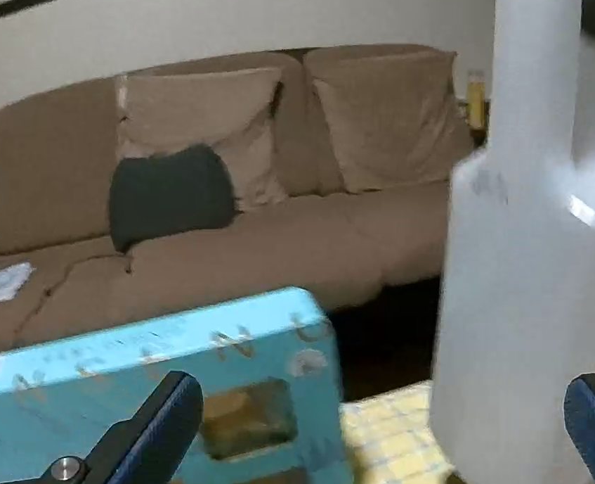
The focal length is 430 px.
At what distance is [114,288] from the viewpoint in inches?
35.63

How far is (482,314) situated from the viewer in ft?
0.413

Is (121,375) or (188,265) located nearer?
(121,375)

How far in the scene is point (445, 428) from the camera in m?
0.155

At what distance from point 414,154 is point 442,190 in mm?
177

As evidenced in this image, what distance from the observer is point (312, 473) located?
12.21 inches

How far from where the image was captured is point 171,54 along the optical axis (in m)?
1.443

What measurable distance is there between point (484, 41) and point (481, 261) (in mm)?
1992

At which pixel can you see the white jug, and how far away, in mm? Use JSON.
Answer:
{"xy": [582, 193], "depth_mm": 96}

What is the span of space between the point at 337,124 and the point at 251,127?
28.0cm

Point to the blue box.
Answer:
(133, 398)

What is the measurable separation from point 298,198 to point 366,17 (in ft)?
2.703

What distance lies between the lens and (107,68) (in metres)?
1.394

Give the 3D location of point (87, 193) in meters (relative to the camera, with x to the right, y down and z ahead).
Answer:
(-0.689, -0.157, 1.287)

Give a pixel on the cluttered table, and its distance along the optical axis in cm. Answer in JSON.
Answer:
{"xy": [391, 446], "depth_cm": 41.8}

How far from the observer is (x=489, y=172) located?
0.364ft

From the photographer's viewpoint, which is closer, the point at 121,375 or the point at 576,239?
the point at 576,239

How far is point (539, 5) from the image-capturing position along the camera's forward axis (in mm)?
85

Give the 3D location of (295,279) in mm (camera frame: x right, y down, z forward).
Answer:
(-5, 81, 943)

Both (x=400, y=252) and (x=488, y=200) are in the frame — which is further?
(x=400, y=252)
